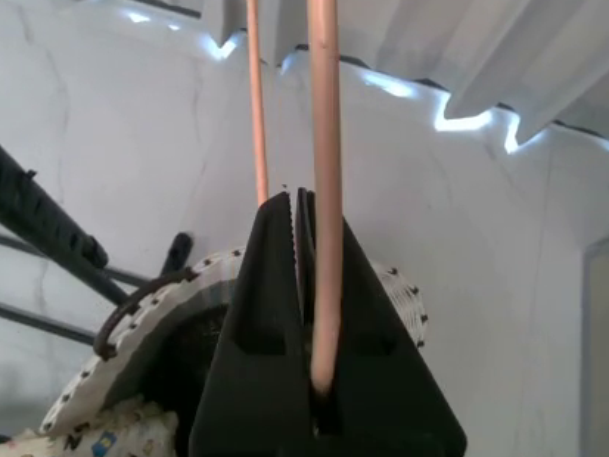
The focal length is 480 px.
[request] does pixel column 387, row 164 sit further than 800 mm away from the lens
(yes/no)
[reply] yes
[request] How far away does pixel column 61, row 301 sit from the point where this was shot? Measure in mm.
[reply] 974 mm
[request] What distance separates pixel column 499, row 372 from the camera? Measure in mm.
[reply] 1069 mm
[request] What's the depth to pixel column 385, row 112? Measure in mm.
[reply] 1224 mm
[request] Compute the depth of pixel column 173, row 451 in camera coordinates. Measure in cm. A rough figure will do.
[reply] 76 cm
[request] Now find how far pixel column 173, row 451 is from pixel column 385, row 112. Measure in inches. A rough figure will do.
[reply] 36 in
